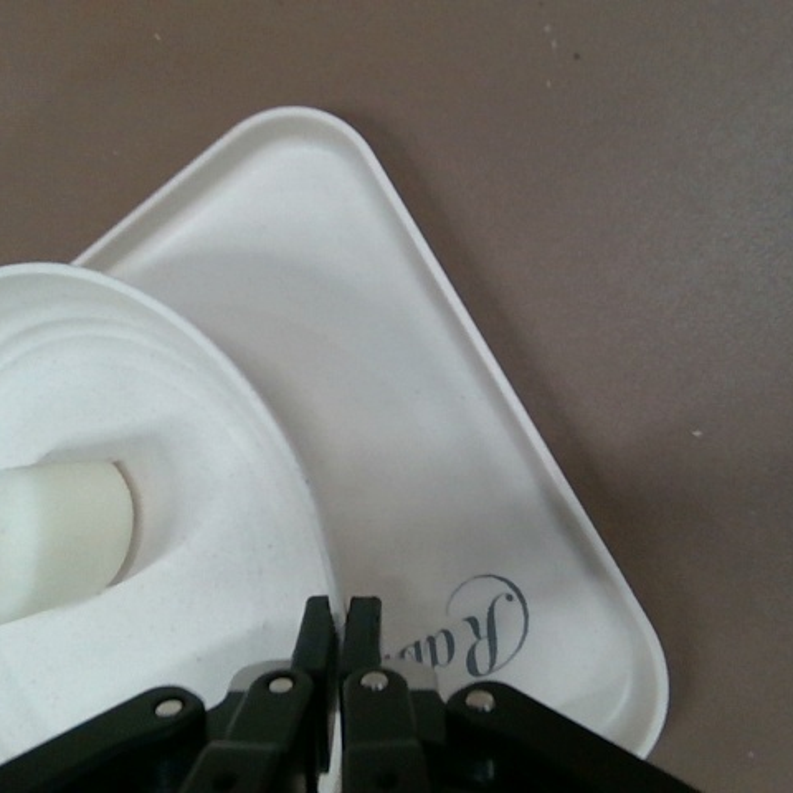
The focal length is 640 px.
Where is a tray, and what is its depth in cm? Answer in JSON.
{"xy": [398, 413], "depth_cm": 19.6}
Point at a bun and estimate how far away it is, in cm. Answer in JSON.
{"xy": [20, 537], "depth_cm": 16.3}
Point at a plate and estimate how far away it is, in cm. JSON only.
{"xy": [20, 364], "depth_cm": 18.0}
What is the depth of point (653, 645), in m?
0.172
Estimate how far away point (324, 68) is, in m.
0.206
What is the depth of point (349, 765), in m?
0.088
